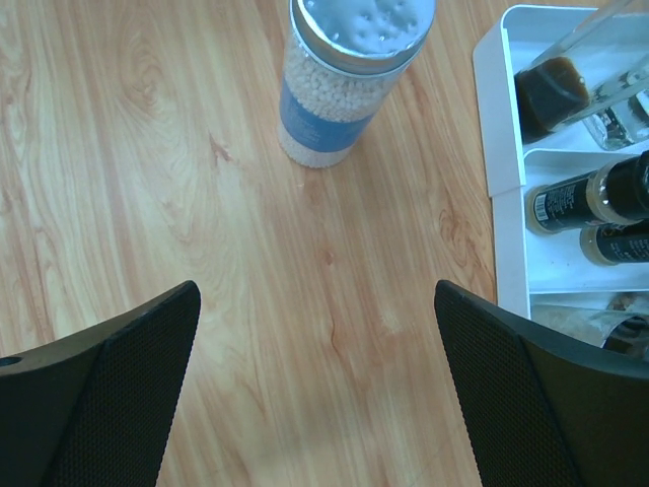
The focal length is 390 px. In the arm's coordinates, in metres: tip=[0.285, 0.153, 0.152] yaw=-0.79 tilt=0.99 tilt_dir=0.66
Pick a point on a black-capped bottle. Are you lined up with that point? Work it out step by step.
Black-capped bottle: pixel (609, 195)
Where the gripper would land if it went straight down: (284, 292)
Offset right in the picture ≈ 0.185 m
Offset up in the picture ≈ 0.057 m
Picture right, in the arm's axes = (cos(yaw), sin(yaw)) = (cos(-0.79), sin(-0.79)) = (0.704, -0.710)
Picture up, in the arm's axes = (-sin(yaw), cos(yaw)) = (0.710, 0.704)
Move = offset right * picture right + offset up * picture up = 0.185 * (0.704, -0.710) + 0.057 * (0.710, 0.704) = (0.171, -0.091) m
Target = tip + move = (0.285, 0.153) + (0.171, -0.091) = (0.456, 0.062) m
Length of the move = sqrt(0.171^2 + (-0.091)^2) = 0.194 m
Lined up (within 0.02 m)? 0.194 >= 0.02, so no
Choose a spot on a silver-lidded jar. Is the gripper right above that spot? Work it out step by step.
Silver-lidded jar: pixel (350, 48)
Where the gripper would land if it went straight down: (284, 292)
Offset right in the picture ≈ 0.011 m
Offset up in the picture ≈ 0.093 m
Picture right, in the arm's axes = (cos(yaw), sin(yaw)) = (cos(-0.79), sin(-0.79)) = (0.704, -0.710)
Picture up, in the arm's axes = (-sin(yaw), cos(yaw)) = (0.710, 0.704)
Move = offset right * picture right + offset up * picture up = 0.011 * (0.704, -0.710) + 0.093 * (0.710, 0.704) = (0.074, 0.058) m
Target = tip + move = (0.285, 0.153) + (0.074, 0.058) = (0.359, 0.211) m
Length of the move = sqrt(0.074^2 + 0.058^2) = 0.094 m
Lined up (within 0.02 m)? 0.094 >= 0.02, so no
